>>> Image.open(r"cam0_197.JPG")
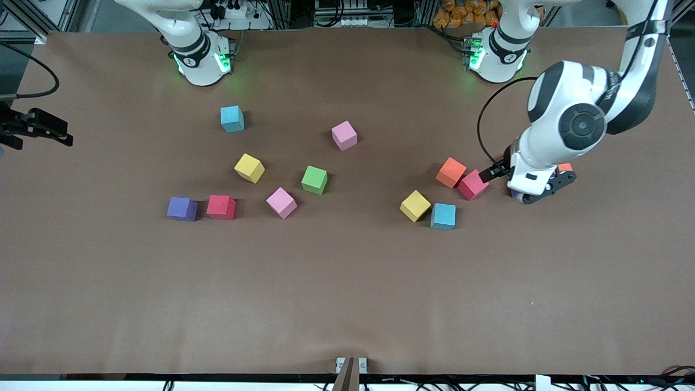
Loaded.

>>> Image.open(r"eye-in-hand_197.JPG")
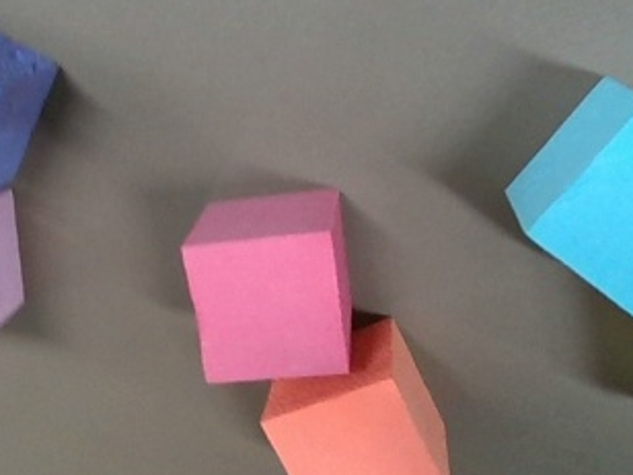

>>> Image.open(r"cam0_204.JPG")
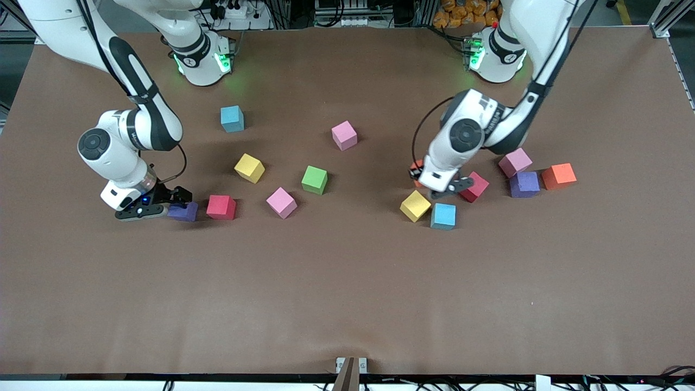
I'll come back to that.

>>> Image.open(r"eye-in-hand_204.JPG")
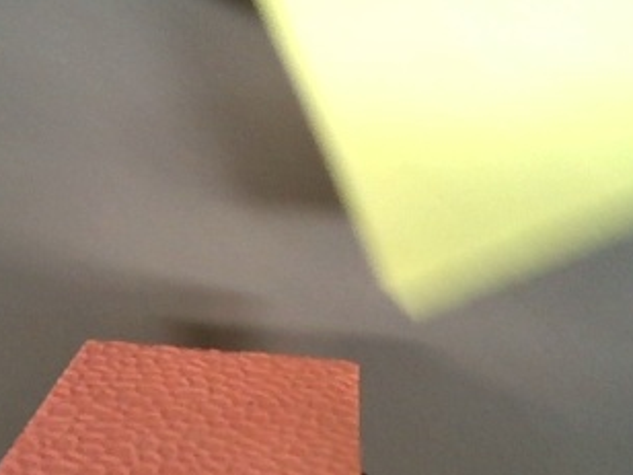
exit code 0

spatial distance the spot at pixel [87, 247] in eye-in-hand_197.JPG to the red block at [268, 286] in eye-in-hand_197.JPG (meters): 0.114
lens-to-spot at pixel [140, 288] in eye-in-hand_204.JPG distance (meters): 0.203
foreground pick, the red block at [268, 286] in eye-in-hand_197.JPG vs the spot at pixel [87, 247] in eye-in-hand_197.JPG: red block at [268, 286] in eye-in-hand_197.JPG
